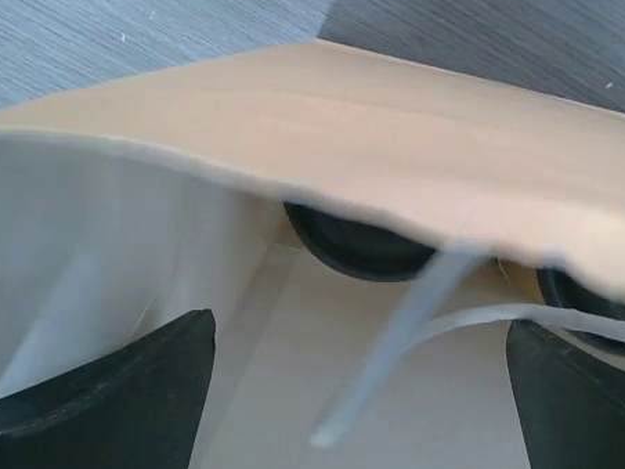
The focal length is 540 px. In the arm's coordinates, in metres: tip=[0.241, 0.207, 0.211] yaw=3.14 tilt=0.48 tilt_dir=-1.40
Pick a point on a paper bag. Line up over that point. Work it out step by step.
Paper bag: pixel (174, 158)
Where the gripper would land: (393, 166)
Offset right in the picture ≈ -0.017 m
Offset up in the picture ≈ 0.060 m
Picture right, in the arm's axes = (cos(yaw), sin(yaw)) = (cos(3.14), sin(3.14)) = (-1.000, 0.002)
Picture up, in the arm's axes = (-sin(yaw), cos(yaw)) = (-0.002, -1.000)
Move = offset right * picture right + offset up * picture up = -0.017 * (-1.000, 0.002) + 0.060 * (-0.002, -1.000) = (0.017, -0.060) m
Target = tip + move = (0.241, 0.207) + (0.017, -0.060) = (0.258, 0.147) m
Length of the move = sqrt(0.017^2 + (-0.060)^2) = 0.062 m
Lined up before the move (within 0.02 m)? 0.062 >= 0.02, so no
